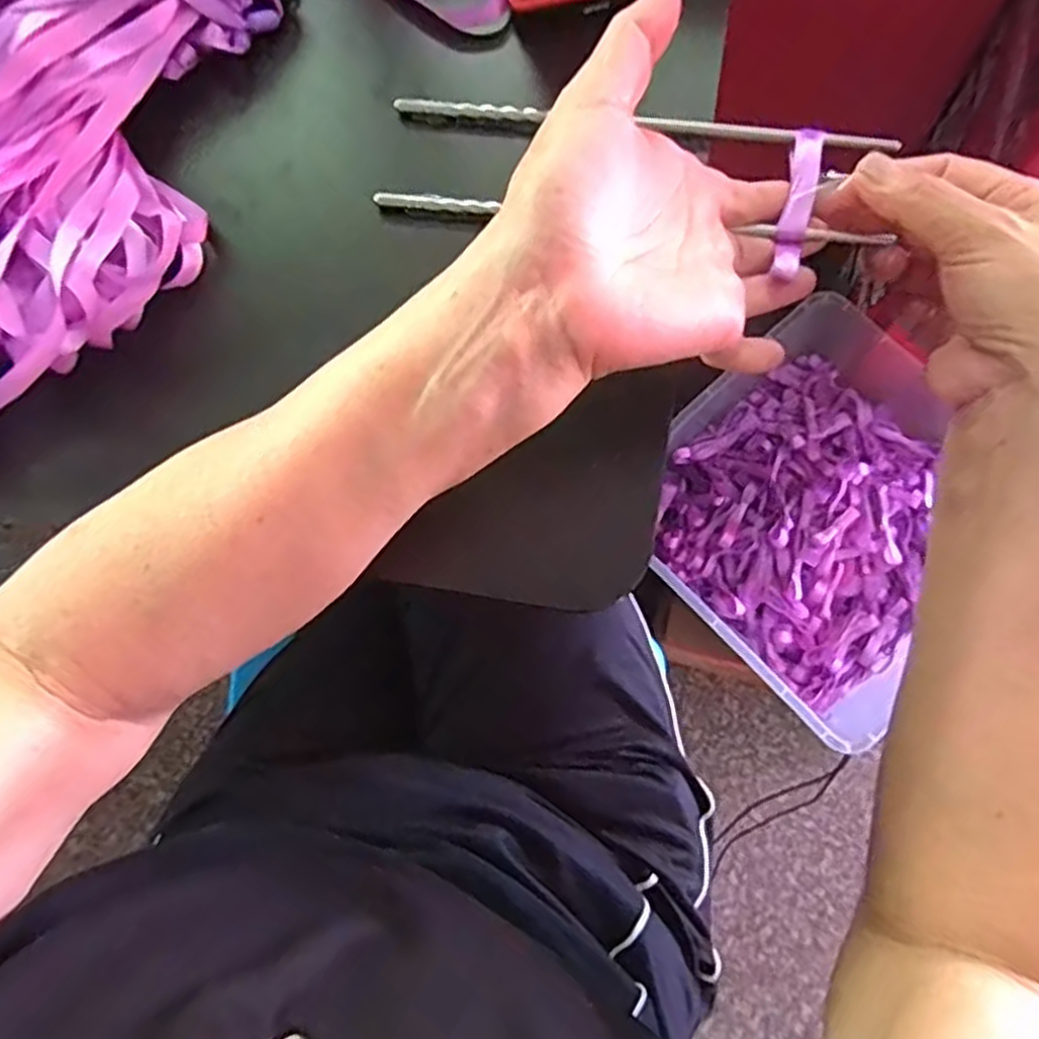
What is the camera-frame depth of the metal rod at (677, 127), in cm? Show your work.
Opposite edges: (393, 108), (902, 146)
True span across the view ≈ 22.8 cm
Apparent span = √((902 − 393)² + (146 − 108)²) = 510 px
Focal length ≈ 740 px
Distance from the camera = focal length × true span / apparent span = 740 × 22.8 / 510 = 33.1 cm
